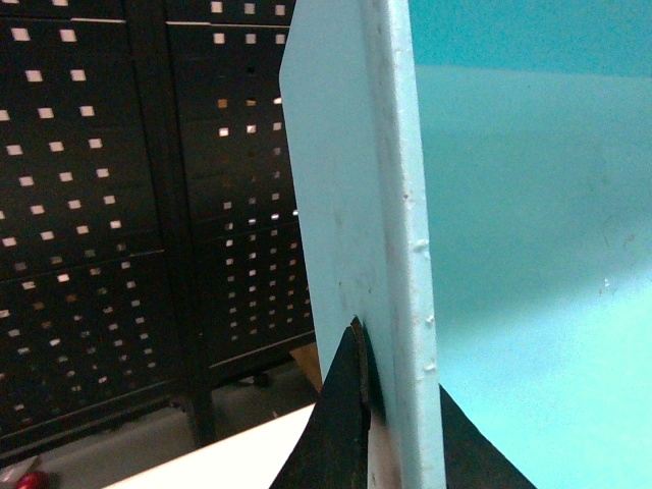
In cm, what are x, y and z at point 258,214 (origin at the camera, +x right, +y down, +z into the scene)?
(-11.9, -6.1, 62.8)

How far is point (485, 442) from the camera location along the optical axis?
0.217ft

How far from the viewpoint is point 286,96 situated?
0.479ft

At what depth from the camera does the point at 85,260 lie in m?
0.524

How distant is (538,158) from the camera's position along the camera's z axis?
0.643ft

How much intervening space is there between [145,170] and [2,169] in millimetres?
167

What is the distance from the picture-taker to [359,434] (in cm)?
6.8

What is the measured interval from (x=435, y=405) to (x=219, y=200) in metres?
0.561

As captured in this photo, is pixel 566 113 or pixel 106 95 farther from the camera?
pixel 106 95

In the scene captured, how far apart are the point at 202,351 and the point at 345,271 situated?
656 mm

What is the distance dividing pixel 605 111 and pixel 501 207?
7.4 cm

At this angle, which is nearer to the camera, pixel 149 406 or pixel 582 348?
pixel 582 348

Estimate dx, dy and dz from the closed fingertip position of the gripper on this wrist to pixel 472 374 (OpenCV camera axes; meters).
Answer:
(0.047, 0.027, 0.069)

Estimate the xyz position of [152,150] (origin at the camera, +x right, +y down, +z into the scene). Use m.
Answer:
(-0.226, -0.128, 0.503)

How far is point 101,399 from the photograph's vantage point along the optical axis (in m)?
0.649

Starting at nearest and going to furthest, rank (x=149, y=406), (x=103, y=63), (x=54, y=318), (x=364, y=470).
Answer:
(x=364, y=470)
(x=103, y=63)
(x=54, y=318)
(x=149, y=406)

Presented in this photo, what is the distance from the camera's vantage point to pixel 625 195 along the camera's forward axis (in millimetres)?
197

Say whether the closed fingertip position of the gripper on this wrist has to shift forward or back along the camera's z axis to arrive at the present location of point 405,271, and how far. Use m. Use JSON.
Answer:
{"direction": "back", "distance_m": 0.041}

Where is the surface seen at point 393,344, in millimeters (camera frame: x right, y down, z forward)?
(9, 15, 69)

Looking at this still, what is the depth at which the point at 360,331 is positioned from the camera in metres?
0.093

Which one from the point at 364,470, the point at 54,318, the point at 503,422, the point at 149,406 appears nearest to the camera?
the point at 364,470

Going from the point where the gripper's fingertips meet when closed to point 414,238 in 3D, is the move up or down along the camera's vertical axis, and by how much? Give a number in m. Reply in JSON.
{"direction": "up", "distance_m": 0.025}

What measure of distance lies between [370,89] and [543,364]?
164 mm

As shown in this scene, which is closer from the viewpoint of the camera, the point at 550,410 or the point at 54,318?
the point at 550,410

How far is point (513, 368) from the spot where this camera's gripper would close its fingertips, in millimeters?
108

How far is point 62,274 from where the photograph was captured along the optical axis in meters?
0.509

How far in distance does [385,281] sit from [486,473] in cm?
3.2
